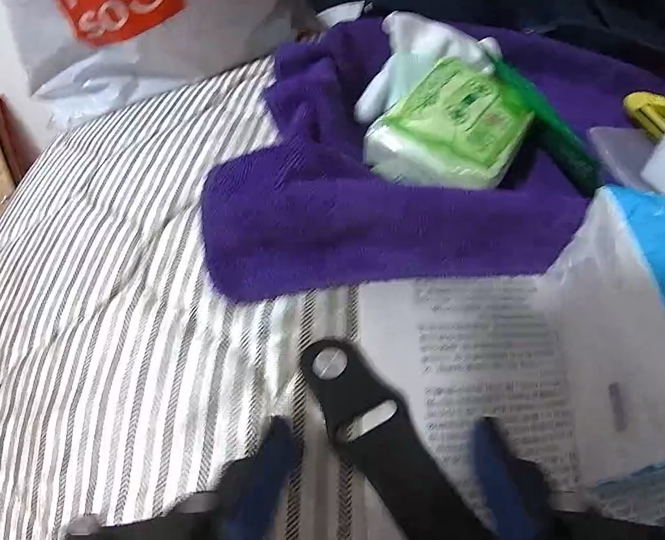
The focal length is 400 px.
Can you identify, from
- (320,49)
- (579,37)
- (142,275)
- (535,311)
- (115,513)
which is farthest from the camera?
(579,37)

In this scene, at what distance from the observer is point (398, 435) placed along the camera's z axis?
4.57 inches

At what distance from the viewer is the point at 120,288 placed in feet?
0.547

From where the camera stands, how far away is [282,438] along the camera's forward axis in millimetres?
107

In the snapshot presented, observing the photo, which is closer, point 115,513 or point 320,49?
point 115,513

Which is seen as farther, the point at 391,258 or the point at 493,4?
the point at 493,4

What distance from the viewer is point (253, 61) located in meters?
0.310

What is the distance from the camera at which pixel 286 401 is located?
0.419ft

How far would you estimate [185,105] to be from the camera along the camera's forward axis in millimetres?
272

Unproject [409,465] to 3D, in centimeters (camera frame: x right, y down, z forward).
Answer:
(2.3, 6.0, 10.9)

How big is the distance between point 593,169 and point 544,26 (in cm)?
19.9

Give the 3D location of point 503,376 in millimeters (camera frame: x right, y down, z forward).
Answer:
(59, 36, 124)

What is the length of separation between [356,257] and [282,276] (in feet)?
0.095

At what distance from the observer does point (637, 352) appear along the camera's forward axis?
0.081 metres

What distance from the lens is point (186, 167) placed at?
0.712 feet

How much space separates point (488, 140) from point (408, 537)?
0.146 m

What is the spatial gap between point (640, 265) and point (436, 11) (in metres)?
0.250

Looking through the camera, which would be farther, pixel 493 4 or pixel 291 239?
pixel 493 4

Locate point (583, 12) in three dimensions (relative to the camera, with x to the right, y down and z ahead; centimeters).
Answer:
(21.1, -24.7, 25.2)

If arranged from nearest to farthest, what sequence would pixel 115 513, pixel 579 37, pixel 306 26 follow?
pixel 115 513, pixel 579 37, pixel 306 26

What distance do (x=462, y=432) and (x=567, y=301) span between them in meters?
0.064

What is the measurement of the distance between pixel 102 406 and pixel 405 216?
0.441 feet

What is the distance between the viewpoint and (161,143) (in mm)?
239
